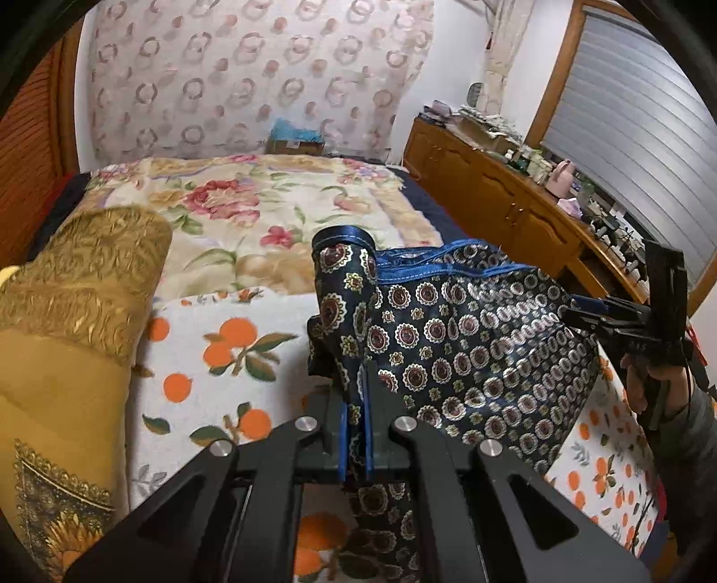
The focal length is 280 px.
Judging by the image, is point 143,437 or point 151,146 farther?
point 151,146

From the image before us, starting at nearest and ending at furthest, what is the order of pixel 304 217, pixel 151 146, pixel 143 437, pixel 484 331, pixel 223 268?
pixel 143 437
pixel 484 331
pixel 223 268
pixel 304 217
pixel 151 146

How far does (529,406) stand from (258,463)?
18.6cm

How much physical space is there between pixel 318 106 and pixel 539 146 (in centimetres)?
154.0

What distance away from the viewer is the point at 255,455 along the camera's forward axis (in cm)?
6.4

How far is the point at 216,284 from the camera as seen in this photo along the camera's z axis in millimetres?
537

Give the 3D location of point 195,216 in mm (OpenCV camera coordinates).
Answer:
(-473, -241, 689)

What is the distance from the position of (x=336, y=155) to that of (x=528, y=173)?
1.329 meters

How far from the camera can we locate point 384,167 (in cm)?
128.8

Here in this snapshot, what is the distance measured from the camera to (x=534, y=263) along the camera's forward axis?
3.858 ft

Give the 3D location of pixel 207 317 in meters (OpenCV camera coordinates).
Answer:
(-0.110, 0.014, 0.183)

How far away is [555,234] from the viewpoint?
1040mm

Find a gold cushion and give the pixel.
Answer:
[75,314]

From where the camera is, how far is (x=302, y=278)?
1.987 ft

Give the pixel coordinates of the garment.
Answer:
[456, 340]

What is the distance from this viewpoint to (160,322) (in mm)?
167

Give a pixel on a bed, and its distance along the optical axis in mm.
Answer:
(251,215), 752 mm

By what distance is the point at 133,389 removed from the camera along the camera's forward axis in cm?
13.0

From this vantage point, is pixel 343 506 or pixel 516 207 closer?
pixel 343 506

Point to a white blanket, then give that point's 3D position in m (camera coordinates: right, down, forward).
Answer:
(215, 358), at (-0.094, 0.041, 0.165)

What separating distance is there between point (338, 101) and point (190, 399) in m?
1.953
